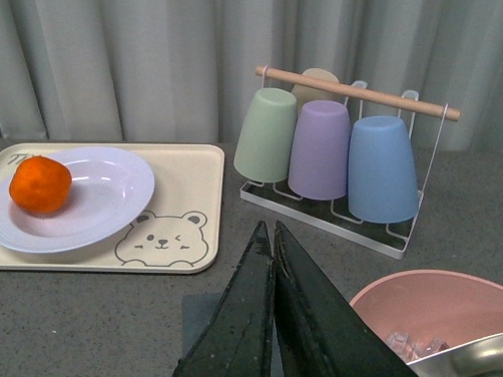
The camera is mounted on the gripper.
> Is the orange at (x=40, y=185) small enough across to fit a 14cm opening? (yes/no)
yes
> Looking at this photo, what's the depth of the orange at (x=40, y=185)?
roughly 51.2cm
